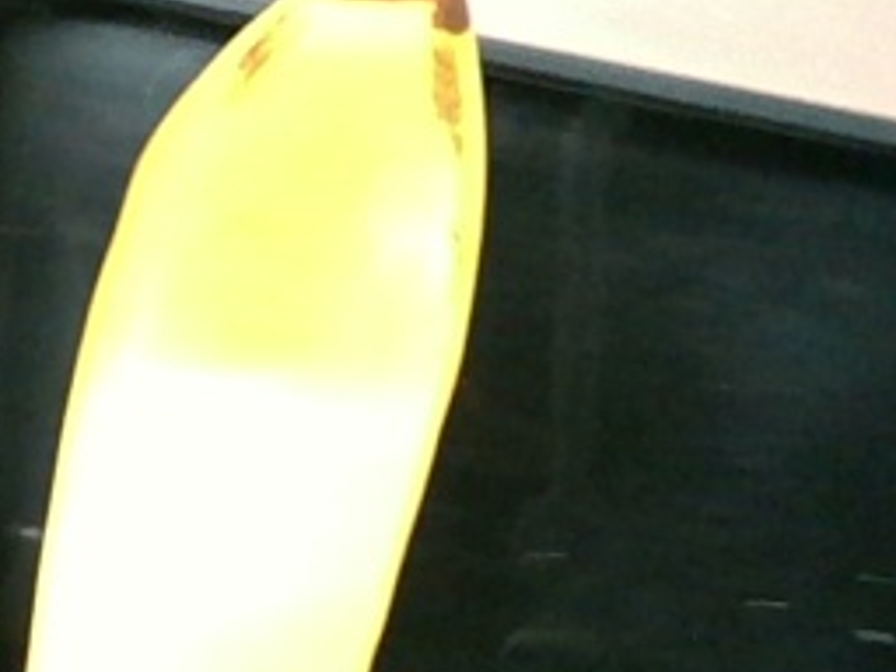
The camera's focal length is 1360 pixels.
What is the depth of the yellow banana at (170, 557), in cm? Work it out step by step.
Real span ≈ 3.2 cm
Edge pixels: (43, 532), (390, 602)
Apparent span = √((390 - 43)² + (602 - 532)²) = 354 px
Depth = focal length · real span / apparent span = 1360 · 3.2 / 354 = 12.3 cm
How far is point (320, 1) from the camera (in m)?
0.118
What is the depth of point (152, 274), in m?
0.118
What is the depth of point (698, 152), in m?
0.309
